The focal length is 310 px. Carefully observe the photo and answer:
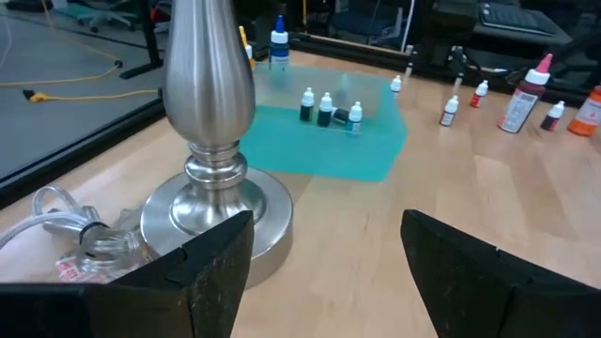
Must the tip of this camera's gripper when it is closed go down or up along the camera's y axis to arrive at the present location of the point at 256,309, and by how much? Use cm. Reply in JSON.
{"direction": "down", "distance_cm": 8.4}

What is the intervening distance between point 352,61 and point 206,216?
0.62 m

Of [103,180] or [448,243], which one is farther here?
[103,180]

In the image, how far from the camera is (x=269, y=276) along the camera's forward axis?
0.25 m

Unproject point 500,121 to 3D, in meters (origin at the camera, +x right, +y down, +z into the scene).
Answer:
(0.335, -0.086, 0.513)

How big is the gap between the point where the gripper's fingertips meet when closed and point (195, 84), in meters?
0.12

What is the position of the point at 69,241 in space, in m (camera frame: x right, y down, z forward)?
(-0.201, 0.060, 0.259)

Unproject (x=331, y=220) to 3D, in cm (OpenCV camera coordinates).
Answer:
(2.9, 4.8, 30.8)

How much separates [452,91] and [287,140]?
460 mm

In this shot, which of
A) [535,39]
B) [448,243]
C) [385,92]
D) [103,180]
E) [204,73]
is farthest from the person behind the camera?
[535,39]

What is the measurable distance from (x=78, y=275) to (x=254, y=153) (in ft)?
0.66

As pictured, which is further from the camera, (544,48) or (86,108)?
(86,108)

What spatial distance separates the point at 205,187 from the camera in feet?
0.71

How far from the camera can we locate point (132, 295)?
0.04 m

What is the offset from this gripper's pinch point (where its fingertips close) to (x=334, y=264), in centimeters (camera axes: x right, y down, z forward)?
(1.7, 6.1, 15.6)

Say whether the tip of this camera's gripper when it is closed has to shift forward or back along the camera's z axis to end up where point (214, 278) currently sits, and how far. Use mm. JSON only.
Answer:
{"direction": "back", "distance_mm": 42}

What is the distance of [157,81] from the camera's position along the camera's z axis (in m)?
2.59

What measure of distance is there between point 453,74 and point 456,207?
43.6 cm

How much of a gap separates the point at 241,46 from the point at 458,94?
565 mm

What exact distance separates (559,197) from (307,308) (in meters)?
0.35

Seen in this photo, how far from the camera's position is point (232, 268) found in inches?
3.11

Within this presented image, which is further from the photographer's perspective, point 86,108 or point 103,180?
point 86,108

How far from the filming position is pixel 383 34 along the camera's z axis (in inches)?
100.79

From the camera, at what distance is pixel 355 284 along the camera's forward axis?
252 mm

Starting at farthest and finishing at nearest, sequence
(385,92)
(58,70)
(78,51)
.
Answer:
(78,51), (58,70), (385,92)

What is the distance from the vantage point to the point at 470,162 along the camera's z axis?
41.5cm

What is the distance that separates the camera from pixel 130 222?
10.57 inches
